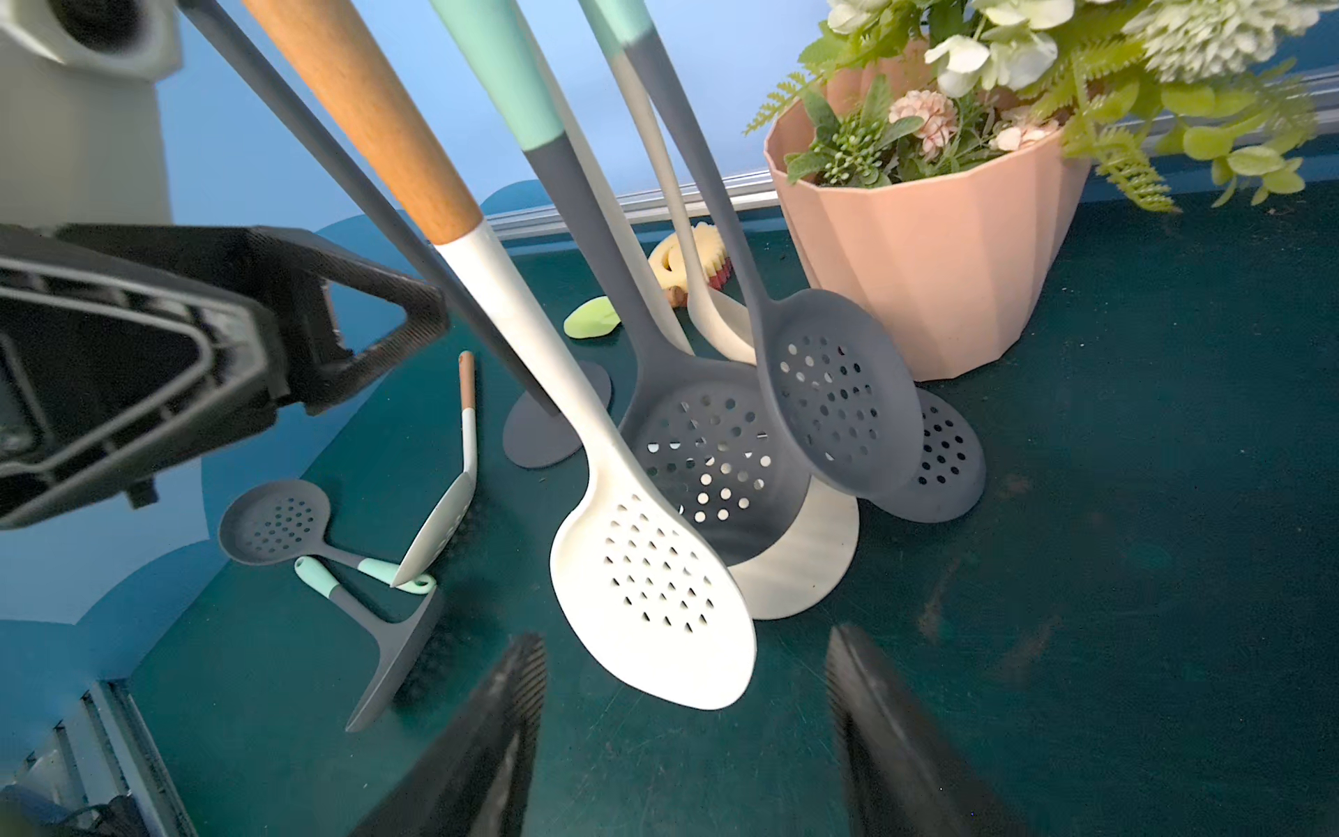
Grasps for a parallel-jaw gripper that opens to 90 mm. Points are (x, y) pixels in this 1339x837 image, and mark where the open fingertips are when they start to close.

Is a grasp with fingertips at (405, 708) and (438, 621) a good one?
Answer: No

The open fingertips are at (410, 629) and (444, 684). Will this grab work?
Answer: Yes

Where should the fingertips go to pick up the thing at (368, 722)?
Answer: [[375, 672], [411, 719]]

